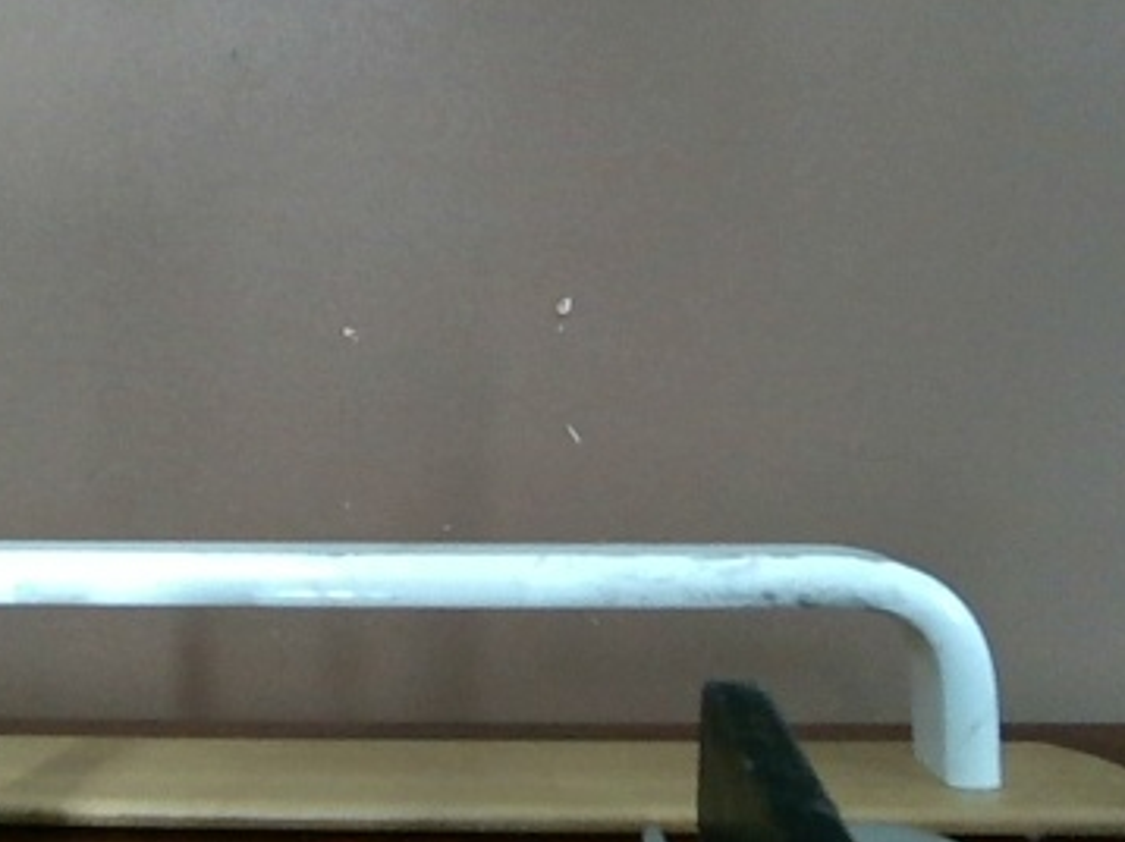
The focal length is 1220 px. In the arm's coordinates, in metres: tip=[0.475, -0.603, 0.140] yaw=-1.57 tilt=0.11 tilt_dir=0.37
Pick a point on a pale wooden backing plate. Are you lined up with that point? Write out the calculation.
Pale wooden backing plate: pixel (48, 777)
Spot straight below the gripper: (347, 728)
Error right in the image ~ -0.041 m
Error up in the image ~ -0.003 m
Image right, in the arm's axes = (cos(yaw), sin(yaw)) = (cos(-1.57), sin(-1.57)) = (0.001, -1.000)
Image up, in the arm's axes = (-sin(yaw), cos(yaw)) = (1.000, 0.001)
Move = error right * image right + error up * image up = -0.041 * (0.001, -1.000) + (-0.003) * (1.000, 0.001) = (-0.003, 0.041) m
Goal = tip + move = (0.475, -0.603) + (-0.003, 0.041) = (0.472, -0.562) m
Length of the move = sqrt((-0.003)**2 + 0.041**2) = 0.041 m
Lined up (within 0.02 m)? 0.041 >= 0.02, so no
